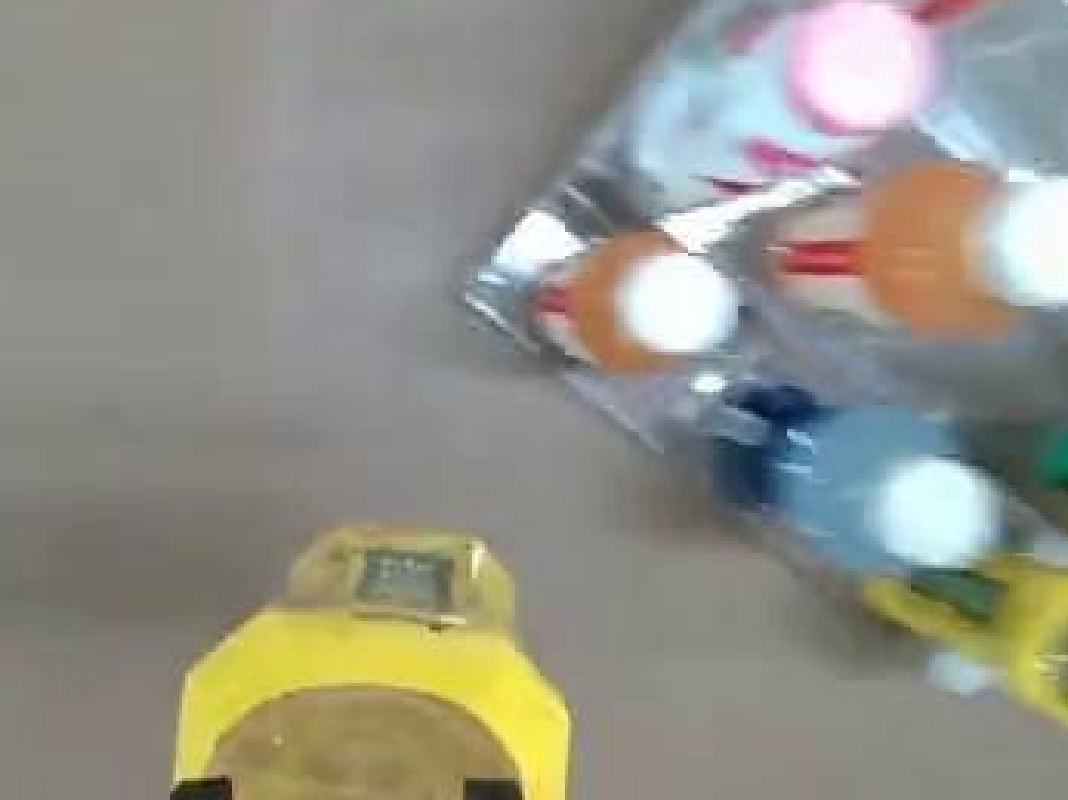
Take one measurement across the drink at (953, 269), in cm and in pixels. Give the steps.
Actual size ≈ 5.8 cm
Edge pixels: (953, 162), (953, 332)
Size in the image = 332 − 162 = 170 px
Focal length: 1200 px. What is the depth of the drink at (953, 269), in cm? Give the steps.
Distance = focal length × actual size ÷ size in the image = 1200 × 5.8 ÷ 170 = 40.9 cm
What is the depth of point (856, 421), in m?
0.489
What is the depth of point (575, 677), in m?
0.671
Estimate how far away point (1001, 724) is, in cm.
67.9
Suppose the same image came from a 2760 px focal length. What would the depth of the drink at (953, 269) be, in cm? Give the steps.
Distance = focal length × actual size ÷ size in the image = 2760 × 5.8 ÷ 170 = 94.2 cm
